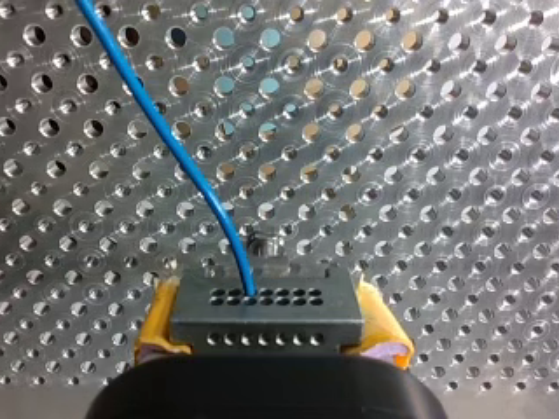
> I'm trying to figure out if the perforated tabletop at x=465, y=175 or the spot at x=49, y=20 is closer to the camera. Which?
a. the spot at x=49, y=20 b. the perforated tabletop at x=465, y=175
a
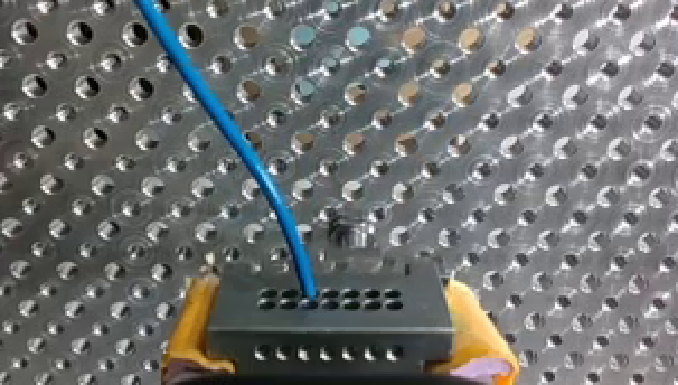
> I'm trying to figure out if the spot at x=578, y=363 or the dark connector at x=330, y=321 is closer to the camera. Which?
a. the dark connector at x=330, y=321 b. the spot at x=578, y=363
a
